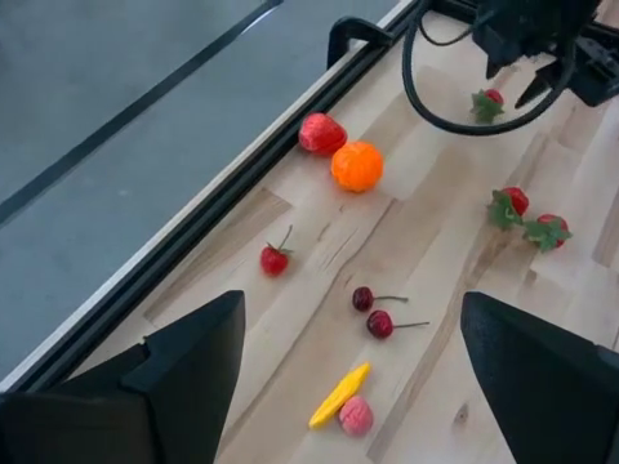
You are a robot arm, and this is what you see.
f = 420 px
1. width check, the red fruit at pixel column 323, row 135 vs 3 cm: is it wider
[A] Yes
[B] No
A
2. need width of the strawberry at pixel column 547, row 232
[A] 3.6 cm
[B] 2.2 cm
A
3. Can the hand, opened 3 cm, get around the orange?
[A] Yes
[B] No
B
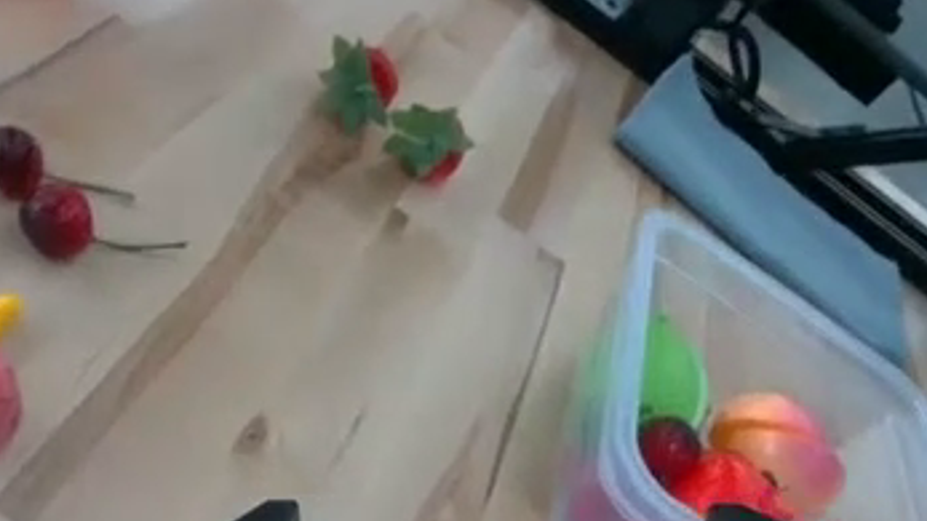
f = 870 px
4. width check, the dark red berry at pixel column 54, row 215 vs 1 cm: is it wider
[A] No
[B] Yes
B
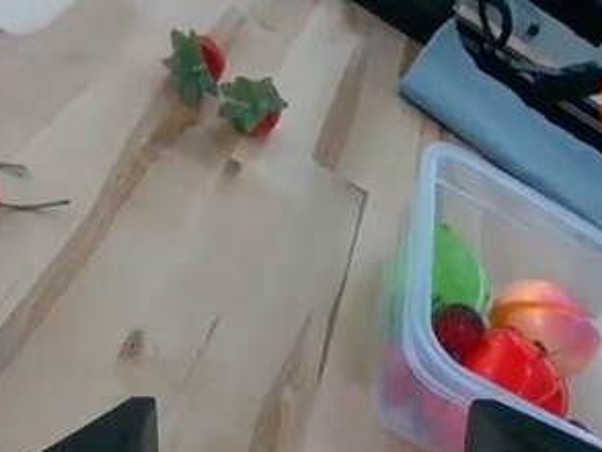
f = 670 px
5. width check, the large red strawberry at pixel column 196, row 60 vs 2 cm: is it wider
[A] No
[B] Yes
B
